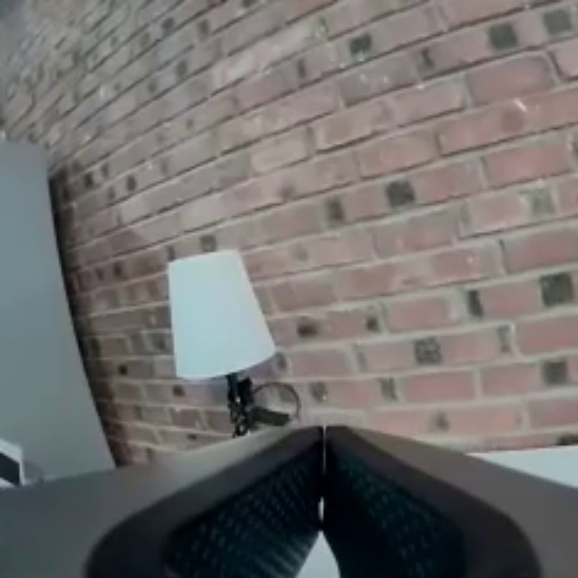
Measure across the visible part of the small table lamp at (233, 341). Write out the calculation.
True size ≈ 13.9 cm
Edges: (176, 354), (267, 335)
Size in the image = √((267 - 176)² + (354 - 335)²) = 93 px
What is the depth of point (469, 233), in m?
0.486
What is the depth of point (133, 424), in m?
0.839
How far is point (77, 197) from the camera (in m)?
0.840
